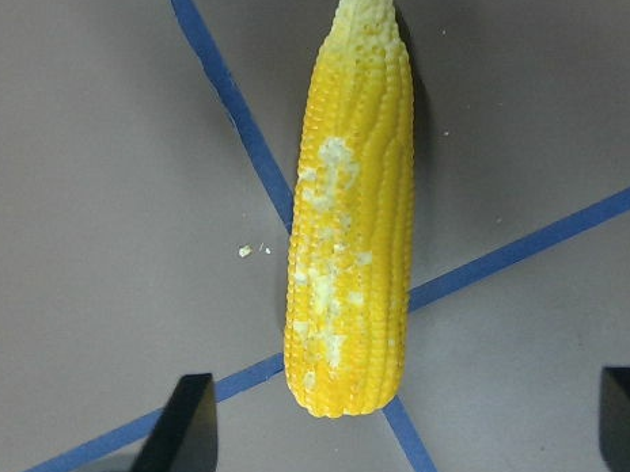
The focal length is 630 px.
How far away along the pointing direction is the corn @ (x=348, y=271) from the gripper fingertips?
3.3 inches

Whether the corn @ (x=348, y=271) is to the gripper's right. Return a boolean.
false

